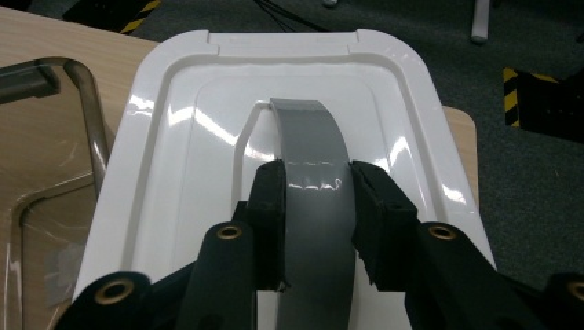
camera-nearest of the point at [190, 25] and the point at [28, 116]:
The point at [28, 116].
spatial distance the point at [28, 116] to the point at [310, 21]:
1.452m.
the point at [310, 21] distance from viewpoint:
1.498m.
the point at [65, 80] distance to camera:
0.238m.
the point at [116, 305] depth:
0.054m.
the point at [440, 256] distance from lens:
0.063m.
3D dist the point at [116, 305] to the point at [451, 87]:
1.499m.
